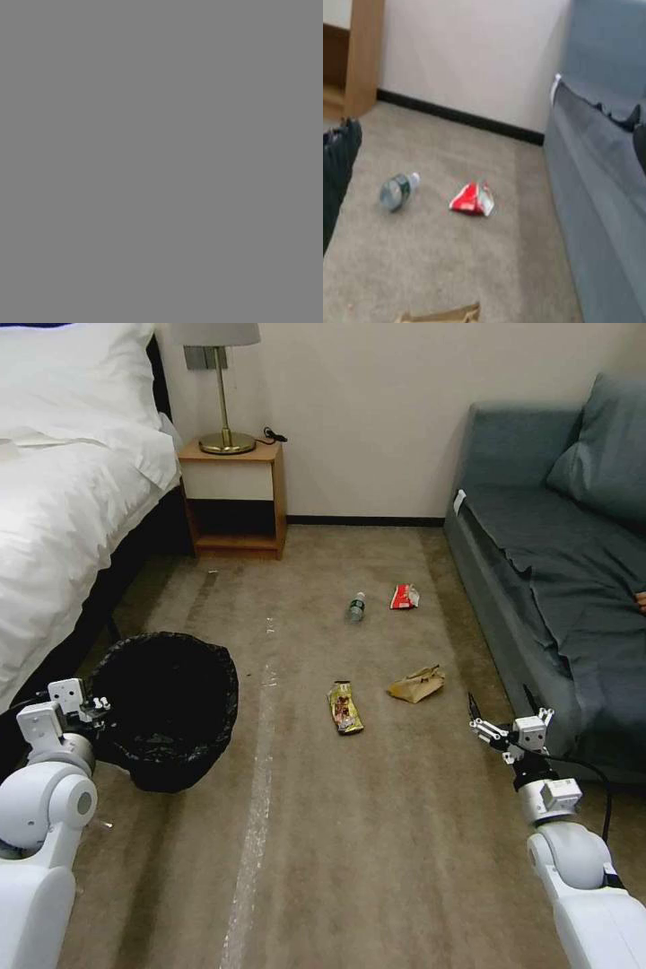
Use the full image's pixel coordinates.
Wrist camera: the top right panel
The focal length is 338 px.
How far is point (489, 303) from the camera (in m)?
0.684
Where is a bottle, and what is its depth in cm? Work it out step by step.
Position in the image: (396, 190)
Edge pixels: (389, 179), (409, 198)
Span in pixels = sqrt((409 - 389)**2 + (198 - 179)**2) = 28 px
Physical span ~ 6.7 cm
Distance from the camera = focal length * physical span / span in pixels = 338 * 6.7 / 28 = 80.9 cm
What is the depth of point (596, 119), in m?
0.732
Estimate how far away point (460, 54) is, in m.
1.621
